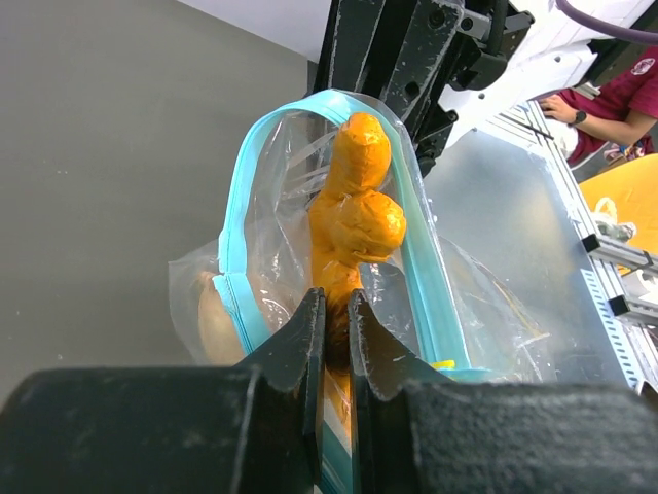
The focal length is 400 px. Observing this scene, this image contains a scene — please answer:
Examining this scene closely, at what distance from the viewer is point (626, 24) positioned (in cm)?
38.8

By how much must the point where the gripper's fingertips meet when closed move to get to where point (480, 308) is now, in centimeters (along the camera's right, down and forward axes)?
(18.7, 5.9, 36.6)

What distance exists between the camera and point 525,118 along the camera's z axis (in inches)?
37.20

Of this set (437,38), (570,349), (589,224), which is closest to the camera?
(437,38)

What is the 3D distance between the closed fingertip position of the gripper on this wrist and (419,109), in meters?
0.125

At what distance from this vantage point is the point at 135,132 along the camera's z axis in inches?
16.42

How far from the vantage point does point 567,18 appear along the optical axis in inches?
13.69

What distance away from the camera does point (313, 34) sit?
64.9cm

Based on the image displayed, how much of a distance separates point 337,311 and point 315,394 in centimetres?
4.3

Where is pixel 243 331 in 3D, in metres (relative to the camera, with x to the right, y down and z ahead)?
(-0.029, 0.027, 0.129)

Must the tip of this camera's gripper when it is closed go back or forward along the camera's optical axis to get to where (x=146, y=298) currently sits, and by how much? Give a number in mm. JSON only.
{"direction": "forward", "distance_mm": 188}

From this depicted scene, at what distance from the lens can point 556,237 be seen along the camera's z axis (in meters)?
0.724

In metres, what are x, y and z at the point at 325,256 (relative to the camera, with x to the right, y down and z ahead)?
(-0.003, 0.003, 0.140)

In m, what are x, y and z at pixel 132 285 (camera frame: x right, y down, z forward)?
(-0.171, 0.032, 0.337)

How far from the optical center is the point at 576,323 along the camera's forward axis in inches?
24.14

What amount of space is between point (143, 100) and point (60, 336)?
27.4 centimetres

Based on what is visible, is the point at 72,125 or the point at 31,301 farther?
the point at 72,125

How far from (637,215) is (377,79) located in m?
1.495

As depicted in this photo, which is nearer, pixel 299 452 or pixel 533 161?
pixel 299 452

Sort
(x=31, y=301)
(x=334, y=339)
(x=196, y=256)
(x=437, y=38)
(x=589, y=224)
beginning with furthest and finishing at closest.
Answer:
(x=589, y=224), (x=196, y=256), (x=31, y=301), (x=437, y=38), (x=334, y=339)

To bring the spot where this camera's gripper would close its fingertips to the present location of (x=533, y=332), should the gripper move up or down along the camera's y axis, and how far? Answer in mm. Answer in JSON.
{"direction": "down", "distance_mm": 96}

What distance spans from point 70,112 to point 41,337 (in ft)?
0.752

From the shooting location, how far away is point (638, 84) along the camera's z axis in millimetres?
1578

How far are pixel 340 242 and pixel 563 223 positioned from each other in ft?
2.520

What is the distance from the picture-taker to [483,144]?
0.779 m

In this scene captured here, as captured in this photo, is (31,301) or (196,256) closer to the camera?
(31,301)

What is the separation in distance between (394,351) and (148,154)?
400mm
